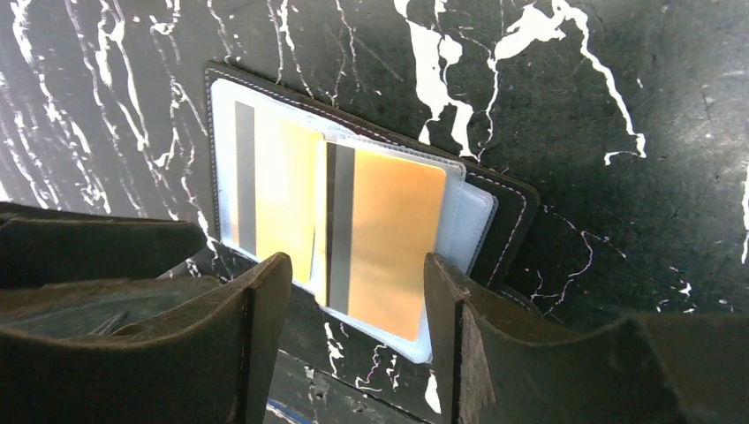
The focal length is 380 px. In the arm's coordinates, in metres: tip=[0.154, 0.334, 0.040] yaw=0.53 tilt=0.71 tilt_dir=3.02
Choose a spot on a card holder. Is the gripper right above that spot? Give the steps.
Card holder: at (490, 202)
Where the gripper would land: (374, 245)
Error right in the image: about 0.043 m
Error up in the image: about 0.028 m
Image right, in the arm's axes = (cos(yaw), sin(yaw)) = (cos(0.53), sin(0.53)) = (0.863, 0.506)
Image up, in the arm's axes = (-sin(yaw), cos(yaw)) = (-0.506, 0.863)
Move = error right * image right + error up * image up = 0.043 * (0.863, 0.506) + 0.028 * (-0.506, 0.863) = (0.023, 0.046) m
New position = tip + move = (0.154, 0.334) + (0.023, 0.046) = (0.177, 0.380) m
Length of the move = sqrt(0.023^2 + 0.046^2) = 0.051 m
Lined up (within 0.02 m)? 0.051 >= 0.02, so no
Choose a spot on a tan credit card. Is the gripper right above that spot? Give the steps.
Tan credit card: at (389, 194)
Where the gripper would land: (374, 245)
Error right in the image: about 0.007 m
Error up in the image: about 0.025 m
Image right, in the arm's axes = (cos(yaw), sin(yaw)) = (cos(0.53), sin(0.53)) = (0.863, 0.506)
Image up, in the arm's axes = (-sin(yaw), cos(yaw)) = (-0.506, 0.863)
Move = error right * image right + error up * image up = 0.007 * (0.863, 0.506) + 0.025 * (-0.506, 0.863) = (-0.007, 0.025) m
New position = tip + move = (0.154, 0.334) + (-0.007, 0.025) = (0.147, 0.359) m
Length of the move = sqrt((-0.007)^2 + 0.025^2) = 0.026 m
Lined up (within 0.02 m)? 0.026 >= 0.02, so no
